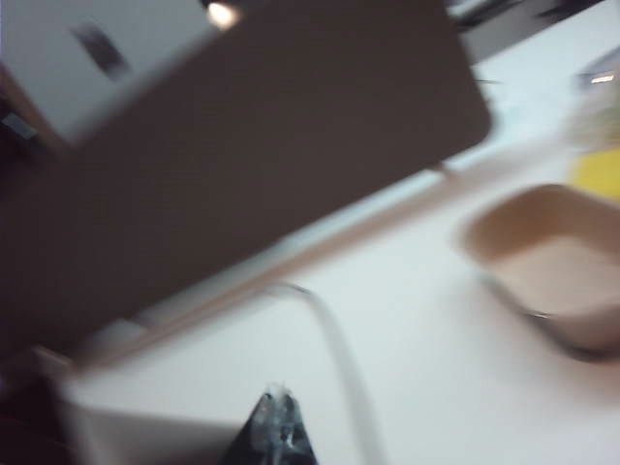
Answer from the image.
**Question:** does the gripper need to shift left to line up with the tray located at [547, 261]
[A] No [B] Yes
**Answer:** A

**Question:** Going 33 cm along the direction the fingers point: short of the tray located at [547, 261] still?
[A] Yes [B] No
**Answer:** B

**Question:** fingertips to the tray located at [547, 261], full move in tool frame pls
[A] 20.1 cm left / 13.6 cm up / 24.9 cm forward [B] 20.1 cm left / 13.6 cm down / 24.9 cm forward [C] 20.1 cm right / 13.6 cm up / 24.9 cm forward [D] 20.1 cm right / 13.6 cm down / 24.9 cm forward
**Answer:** D

